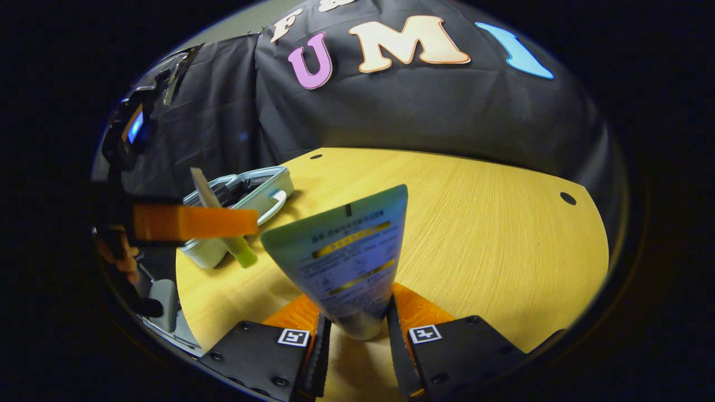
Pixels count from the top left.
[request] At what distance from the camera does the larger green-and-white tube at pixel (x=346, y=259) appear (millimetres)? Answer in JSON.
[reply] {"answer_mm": 64}
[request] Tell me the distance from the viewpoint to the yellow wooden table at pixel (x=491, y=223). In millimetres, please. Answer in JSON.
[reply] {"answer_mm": 235}
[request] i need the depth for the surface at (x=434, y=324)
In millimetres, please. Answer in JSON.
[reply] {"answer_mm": 69}
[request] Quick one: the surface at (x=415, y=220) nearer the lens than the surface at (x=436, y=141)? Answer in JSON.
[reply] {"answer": true}
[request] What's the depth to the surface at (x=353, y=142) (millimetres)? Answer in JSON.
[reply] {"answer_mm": 736}
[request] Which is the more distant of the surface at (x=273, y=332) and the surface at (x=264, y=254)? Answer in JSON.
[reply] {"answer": "surface at (x=264, y=254)"}
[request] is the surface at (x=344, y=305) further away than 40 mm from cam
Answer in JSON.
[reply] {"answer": true}
